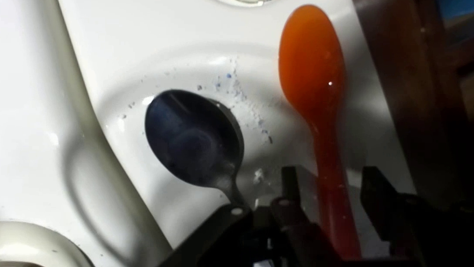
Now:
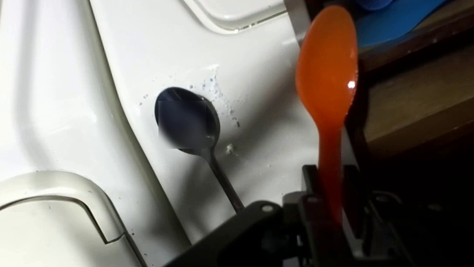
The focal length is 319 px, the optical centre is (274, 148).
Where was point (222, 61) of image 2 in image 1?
[244, 47]
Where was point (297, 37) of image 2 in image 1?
[357, 6]
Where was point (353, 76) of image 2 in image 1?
moved
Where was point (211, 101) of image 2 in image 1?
[230, 109]
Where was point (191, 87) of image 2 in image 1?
[199, 88]
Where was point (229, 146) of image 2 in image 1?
[258, 172]
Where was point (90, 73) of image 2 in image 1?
[48, 72]
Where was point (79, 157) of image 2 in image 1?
[37, 200]
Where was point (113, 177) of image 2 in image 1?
[89, 226]
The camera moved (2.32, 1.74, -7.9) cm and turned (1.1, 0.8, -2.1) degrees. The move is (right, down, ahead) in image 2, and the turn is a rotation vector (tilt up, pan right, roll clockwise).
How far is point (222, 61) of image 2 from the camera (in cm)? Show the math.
Match in image 1: (244, 47)
Lens distortion: small
Corrected for the turn = (244, 47) rotated by (-1.1, -0.8, 2.1) degrees = (243, 52)
Parallax in x = 243 − 222 = 21 px
Pixels from centre = 243 − 274 = -31 px
Depth = (focal length × move right − pixels from centre × move ahead) / parallax = (319 × 2.32 − (-31) × (-7.9)) / 21 = (740.08 − 244.9) / 21 = 495.18 / 21 = 23.6 cm
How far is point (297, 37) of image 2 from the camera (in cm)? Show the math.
Match in image 1: (357, 6)
Lens distortion: small
Corrected for the turn = (357, 6) rotated by (-1.1, -0.8, 2.1) degrees = (357, 17)
Parallax in x = 357 − 297 = 60 px
Pixels from centre = 357 − 274 = 83 px
Depth = (focal length × move right − pixels from centre × move ahead) / parallax = (319 × 2.32 − 83 × (-7.9)) / 60 = (740.08 − (-655.7)) / 60 = 1395.78 / 60 = 23.3 cm
